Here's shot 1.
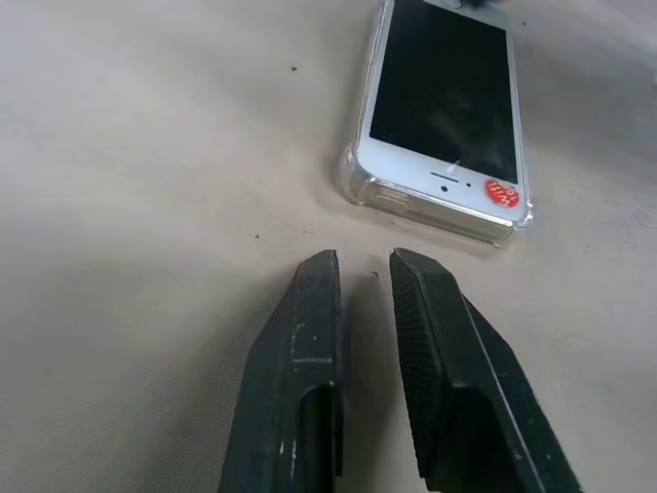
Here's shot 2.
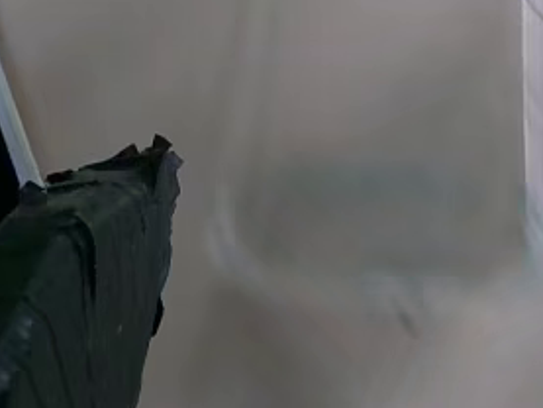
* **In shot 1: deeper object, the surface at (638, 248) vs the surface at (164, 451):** the surface at (638, 248)
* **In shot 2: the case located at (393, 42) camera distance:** 14.5 centimeters
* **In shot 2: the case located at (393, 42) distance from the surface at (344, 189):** 3.2 centimeters
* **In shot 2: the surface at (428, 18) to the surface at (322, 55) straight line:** 2.3 centimeters
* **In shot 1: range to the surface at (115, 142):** 11.6 centimeters
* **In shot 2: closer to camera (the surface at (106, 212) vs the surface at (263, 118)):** the surface at (106, 212)
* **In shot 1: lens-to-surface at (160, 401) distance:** 8.7 centimeters
